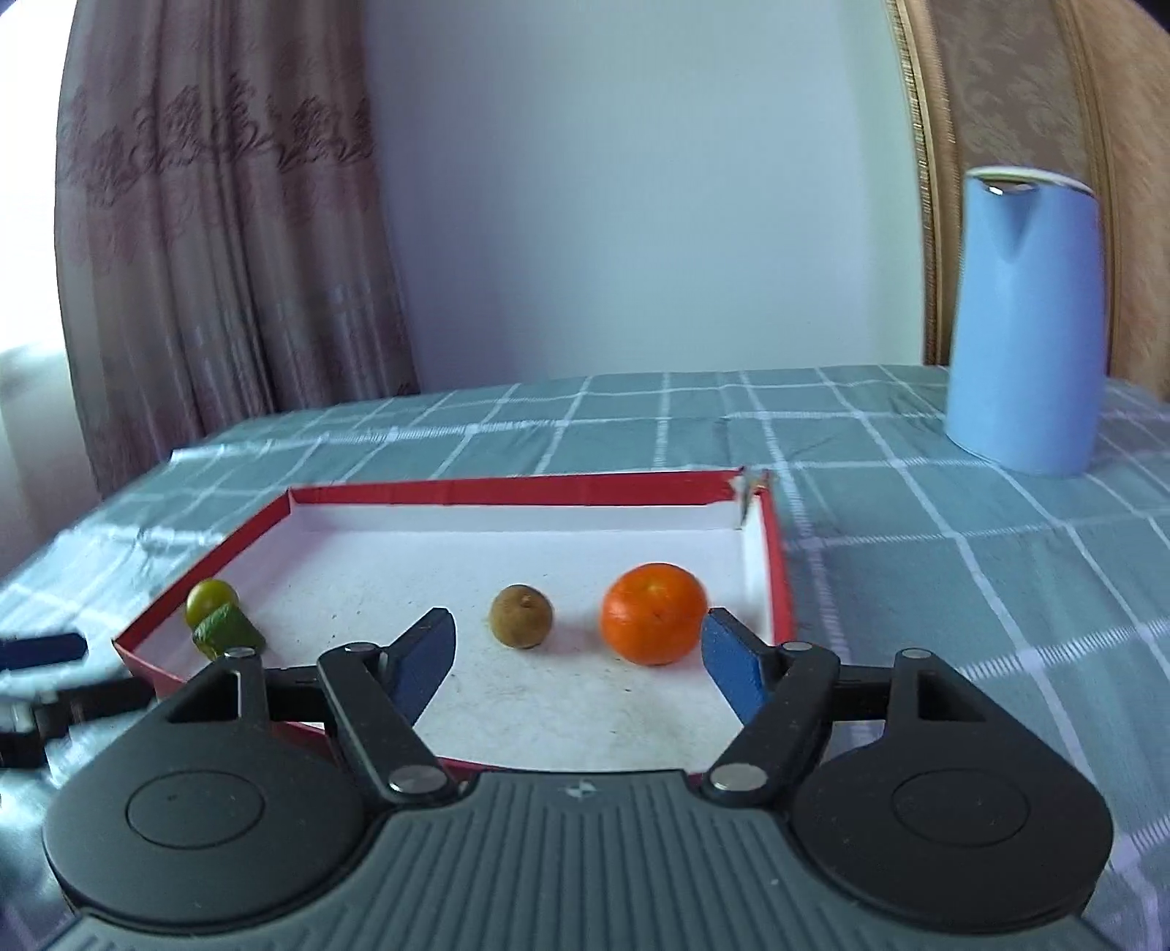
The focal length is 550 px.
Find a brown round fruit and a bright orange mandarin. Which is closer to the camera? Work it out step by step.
Brown round fruit: pixel (521, 612), depth ≈ 22.8 cm
Bright orange mandarin: pixel (651, 612), depth ≈ 20.6 cm
Comparison: 20.6 < 22.8
Closer to the camera: bright orange mandarin
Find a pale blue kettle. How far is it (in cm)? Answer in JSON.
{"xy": [1025, 394], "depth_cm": 30.0}
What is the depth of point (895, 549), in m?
0.262
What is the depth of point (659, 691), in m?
0.205
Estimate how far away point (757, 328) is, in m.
1.014
